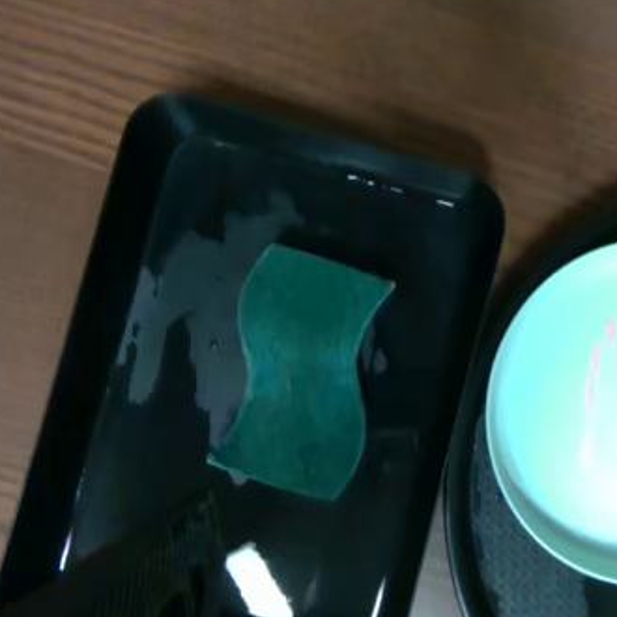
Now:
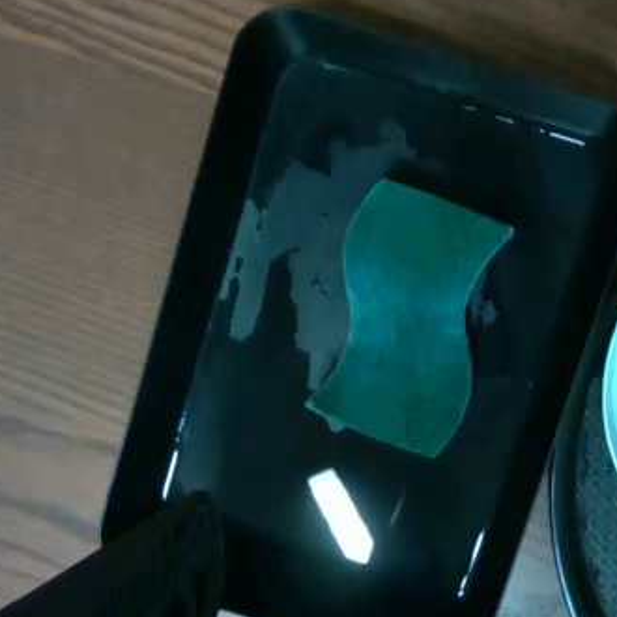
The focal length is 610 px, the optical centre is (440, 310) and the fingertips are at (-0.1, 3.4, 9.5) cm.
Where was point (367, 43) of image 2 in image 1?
[253, 124]
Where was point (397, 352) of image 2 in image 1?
[293, 403]
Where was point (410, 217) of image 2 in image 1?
[299, 277]
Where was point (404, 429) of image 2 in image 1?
[304, 476]
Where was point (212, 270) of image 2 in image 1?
[109, 337]
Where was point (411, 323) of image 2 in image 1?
[305, 375]
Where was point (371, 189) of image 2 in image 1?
[262, 253]
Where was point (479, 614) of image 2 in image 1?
out of view
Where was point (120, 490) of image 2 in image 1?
[12, 565]
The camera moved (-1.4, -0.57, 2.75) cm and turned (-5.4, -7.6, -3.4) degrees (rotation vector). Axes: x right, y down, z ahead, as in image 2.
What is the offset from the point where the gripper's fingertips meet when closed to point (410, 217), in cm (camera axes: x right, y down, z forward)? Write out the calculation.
Same point in image 1: (299, 277)
Lens distortion: small
With the camera's turn undone = (299, 277) rotated by (5.4, 7.6, 3.4) degrees = (385, 214)
Shift in x = 385 - 410 = -25 px
Pixels from centre = 385 - 440 = -55 px
Depth = (focal length * move right - pixels from centre * move ahead) / shift = (610 * (-1.4) - (-55) * 2.75) / (-25) = (-854 - (-151.25)) / (-25) = -702.75 / (-25) = 28.1 cm
Right of the camera = (x - centre x) * depth / focal length = (410 - 440) * 28.1 / 610 = -1.4 cm
Down from the camera = (y - centre y) * depth / focal length = (217 - 310) * 28.1 / 610 = -4.3 cm
From the fingertips = (right, down, depth) - fingertips = (-1.4, -4.3, 28.1) - (-0.1, 3.4, 9.5) = (-1.3, -7.7, 18.6) cm
Between the fingers? no
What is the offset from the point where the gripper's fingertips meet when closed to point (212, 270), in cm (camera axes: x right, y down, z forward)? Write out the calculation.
Same point in image 1: (109, 337)
Lens distortion: small
With the camera's turn undone = (109, 337) rotated by (5.4, 7.6, 3.4) degrees = (208, 263)
Shift in y = 263 - 270 = -7 px, too small to triangulate
Depth by eye: about 30.4 cm
Right of the camera = (x - centre x) * depth / focal length = (212 - 440) * 30.4 / 610 = -11.4 cm
Down from the camera = (y - centre y) * depth / focal length = (270 - 310) * 30.4 / 610 = -2.0 cm
From the fingertips = (right, down, depth) - fingertips = (-11.4, -2.0, 30.4) - (-0.1, 3.4, 9.5) = (-11.3, -5.4, 20.9) cm
Between the fingers? no
